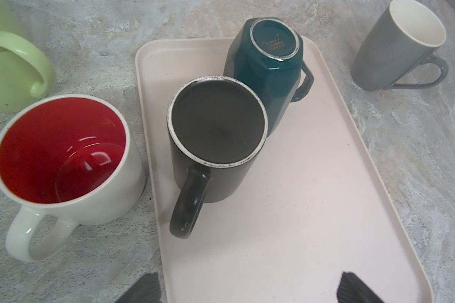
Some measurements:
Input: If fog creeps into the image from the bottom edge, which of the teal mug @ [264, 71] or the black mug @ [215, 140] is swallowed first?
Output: The black mug
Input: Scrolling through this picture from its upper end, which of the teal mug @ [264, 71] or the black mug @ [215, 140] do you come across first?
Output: The teal mug
